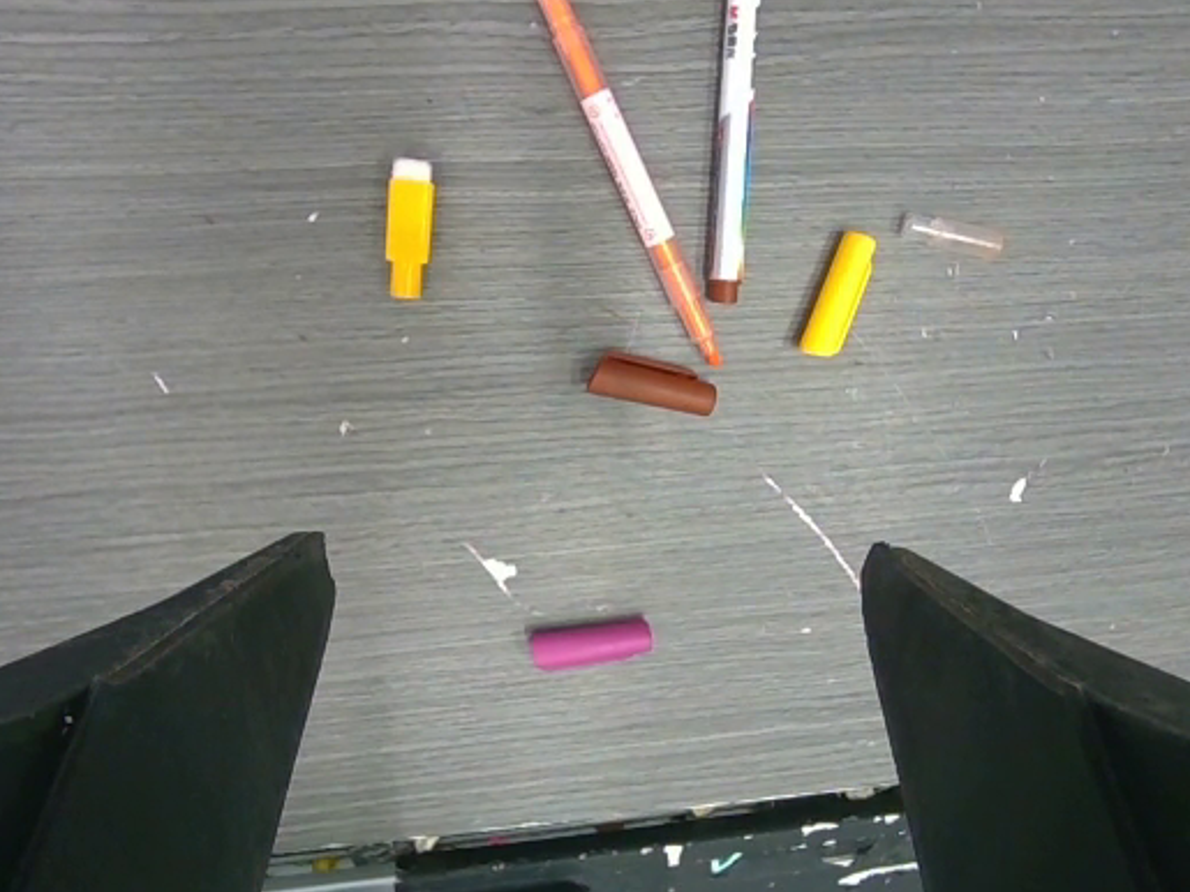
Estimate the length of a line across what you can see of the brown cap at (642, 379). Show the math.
True span ≈ 4.0 cm
Opposite edges: (595, 370), (715, 394)
Span in pixels = √((715 − 595)² + (394 − 370)²) = 122 px
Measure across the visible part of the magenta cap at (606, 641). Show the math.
True span ≈ 4.1 cm
Opposite edges: (533, 651), (652, 636)
Span in pixels = √((652 − 533)² + (651 − 636)²) = 120 px
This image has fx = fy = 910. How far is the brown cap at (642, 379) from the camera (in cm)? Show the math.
Distance = focal length × true span ÷ span in pixels = 910 × 4.0 ÷ 122 = 29.8 cm
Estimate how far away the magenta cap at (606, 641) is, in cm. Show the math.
Distance = focal length × true span ÷ span in pixels = 910 × 4.1 ÷ 120 = 31.1 cm
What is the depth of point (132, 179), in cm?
26.4
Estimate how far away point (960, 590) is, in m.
0.116
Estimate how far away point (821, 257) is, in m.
0.300
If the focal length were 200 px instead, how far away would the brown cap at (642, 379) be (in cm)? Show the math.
Distance = focal length × true span ÷ span in pixels = 200 × 4.0 ÷ 122 = 6.6 cm
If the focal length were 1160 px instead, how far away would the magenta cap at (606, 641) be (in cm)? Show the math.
Distance = focal length × true span ÷ span in pixels = 1160 × 4.1 ÷ 120 = 39.6 cm
